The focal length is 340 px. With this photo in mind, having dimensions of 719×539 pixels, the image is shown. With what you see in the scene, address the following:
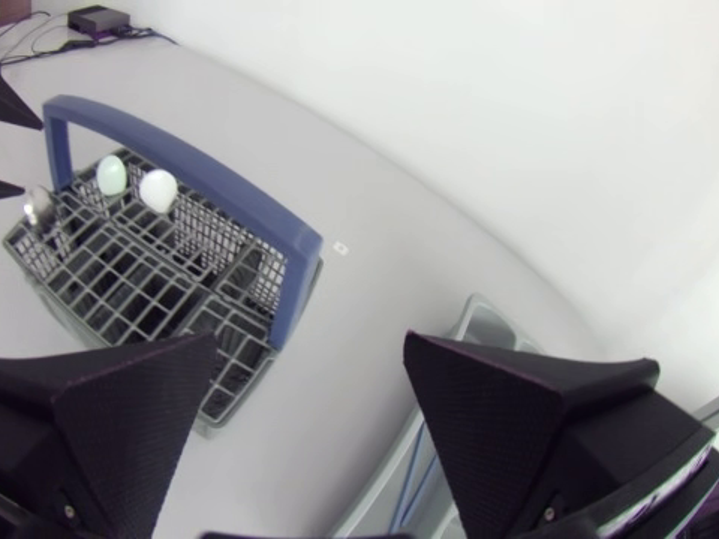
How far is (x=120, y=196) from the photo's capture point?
21.3 centimetres

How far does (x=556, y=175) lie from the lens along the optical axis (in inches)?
20.05

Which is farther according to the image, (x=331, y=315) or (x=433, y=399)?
(x=331, y=315)

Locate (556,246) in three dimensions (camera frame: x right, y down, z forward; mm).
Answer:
(386, -40, 584)

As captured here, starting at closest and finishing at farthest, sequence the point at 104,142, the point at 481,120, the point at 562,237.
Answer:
1. the point at 104,142
2. the point at 481,120
3. the point at 562,237

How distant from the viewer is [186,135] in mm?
453

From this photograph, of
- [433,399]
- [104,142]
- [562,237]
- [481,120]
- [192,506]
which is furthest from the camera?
[562,237]

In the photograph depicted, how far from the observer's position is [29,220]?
0.476ft

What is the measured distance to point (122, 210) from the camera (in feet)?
0.69

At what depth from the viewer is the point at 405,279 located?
1.504 feet

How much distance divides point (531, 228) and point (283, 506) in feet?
1.95

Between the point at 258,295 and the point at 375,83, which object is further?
the point at 375,83

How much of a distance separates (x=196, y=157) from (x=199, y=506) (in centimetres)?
27.0

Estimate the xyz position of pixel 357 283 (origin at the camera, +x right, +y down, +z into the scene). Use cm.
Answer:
(-0.3, 1.8, 42.1)

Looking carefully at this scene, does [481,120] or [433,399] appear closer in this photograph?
[433,399]

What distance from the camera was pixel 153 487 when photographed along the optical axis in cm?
5.7

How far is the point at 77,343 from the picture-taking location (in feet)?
0.77

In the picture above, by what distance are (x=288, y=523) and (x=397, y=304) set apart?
28.4cm

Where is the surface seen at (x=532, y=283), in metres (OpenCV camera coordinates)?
(0.332, 0.030, 0.593)

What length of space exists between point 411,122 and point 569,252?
1.292 ft

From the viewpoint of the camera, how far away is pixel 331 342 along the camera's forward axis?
1.181 ft

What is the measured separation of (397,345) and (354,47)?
0.51 metres

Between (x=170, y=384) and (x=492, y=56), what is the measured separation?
1.912ft
